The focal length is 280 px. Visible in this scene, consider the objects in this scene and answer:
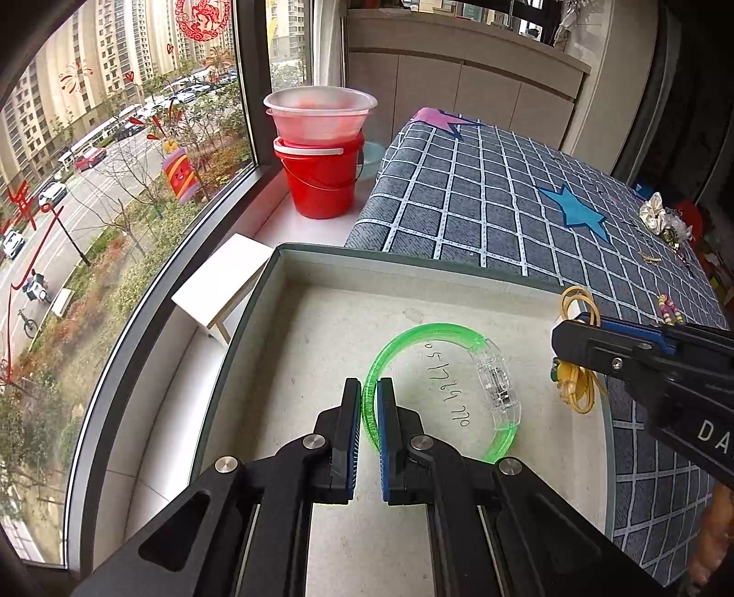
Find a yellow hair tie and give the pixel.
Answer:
(578,381)

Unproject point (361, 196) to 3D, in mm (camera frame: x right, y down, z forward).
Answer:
(-38, -495, 1123)

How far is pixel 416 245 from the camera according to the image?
219 millimetres

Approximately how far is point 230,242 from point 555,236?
78.1 cm

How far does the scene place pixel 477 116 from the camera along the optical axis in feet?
3.391

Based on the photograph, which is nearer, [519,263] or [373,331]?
[373,331]

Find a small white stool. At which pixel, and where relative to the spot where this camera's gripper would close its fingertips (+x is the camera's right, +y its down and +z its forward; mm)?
(225, 280), offset (-371, -122, 523)

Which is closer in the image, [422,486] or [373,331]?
[422,486]

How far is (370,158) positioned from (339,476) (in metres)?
1.425

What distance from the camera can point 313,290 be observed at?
0.608ft

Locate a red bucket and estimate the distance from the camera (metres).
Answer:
[320, 179], 0.904 metres

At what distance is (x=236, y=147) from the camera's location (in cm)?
83.2

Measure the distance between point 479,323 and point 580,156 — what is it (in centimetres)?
139.4

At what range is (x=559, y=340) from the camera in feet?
0.354

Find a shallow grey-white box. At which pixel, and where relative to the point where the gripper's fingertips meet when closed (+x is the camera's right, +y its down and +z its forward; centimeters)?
[320,256], offset (-3.0, -7.0, 3.8)

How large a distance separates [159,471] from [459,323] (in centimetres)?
84.7

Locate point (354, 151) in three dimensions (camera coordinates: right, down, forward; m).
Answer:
(-0.056, -0.570, 0.877)

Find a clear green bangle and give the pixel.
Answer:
[415,332]

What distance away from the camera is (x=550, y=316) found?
17.6 cm

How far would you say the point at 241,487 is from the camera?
0.063m

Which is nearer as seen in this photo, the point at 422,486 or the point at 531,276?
the point at 422,486

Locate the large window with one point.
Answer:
[114, 183]

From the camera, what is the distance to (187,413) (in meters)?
0.634
